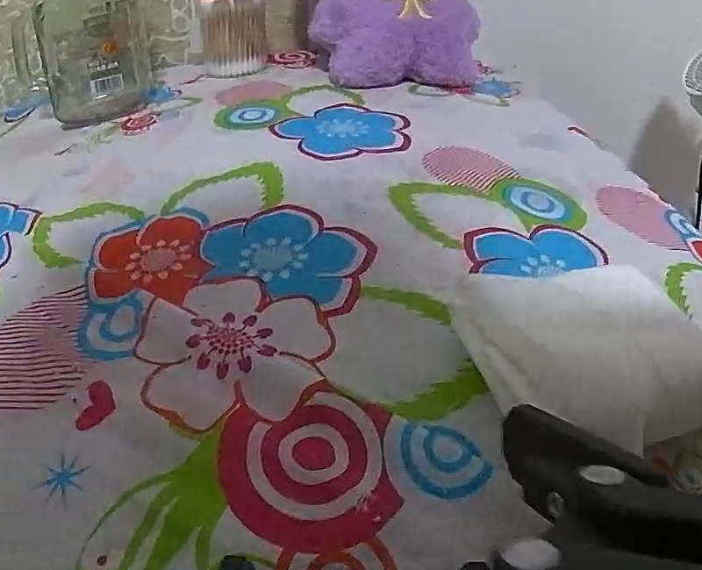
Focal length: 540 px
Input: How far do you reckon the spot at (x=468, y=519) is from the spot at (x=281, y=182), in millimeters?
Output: I'd say 191 millimeters.
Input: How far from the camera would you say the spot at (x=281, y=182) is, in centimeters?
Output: 26.8 centimeters, roughly.
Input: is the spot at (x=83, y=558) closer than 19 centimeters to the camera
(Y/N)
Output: Y.
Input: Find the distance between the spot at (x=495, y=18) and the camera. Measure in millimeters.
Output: Looks like 533 millimeters.
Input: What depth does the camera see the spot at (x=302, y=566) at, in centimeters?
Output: About 11.7 centimeters.
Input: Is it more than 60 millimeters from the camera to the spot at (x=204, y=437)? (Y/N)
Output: Y.
